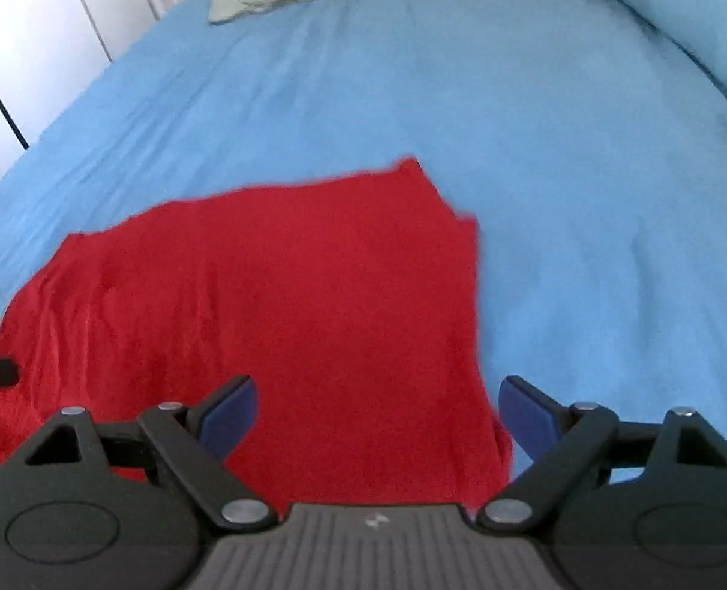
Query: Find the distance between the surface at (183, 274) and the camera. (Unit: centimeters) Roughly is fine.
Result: about 35 centimeters
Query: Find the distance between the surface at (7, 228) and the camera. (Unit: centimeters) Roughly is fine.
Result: about 49 centimeters
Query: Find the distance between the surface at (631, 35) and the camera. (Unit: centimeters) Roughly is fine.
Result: about 46 centimeters
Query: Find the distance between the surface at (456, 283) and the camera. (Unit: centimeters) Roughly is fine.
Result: about 28 centimeters
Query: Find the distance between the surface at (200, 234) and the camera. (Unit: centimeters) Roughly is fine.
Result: about 37 centimeters
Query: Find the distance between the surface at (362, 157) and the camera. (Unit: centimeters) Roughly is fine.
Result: about 40 centimeters
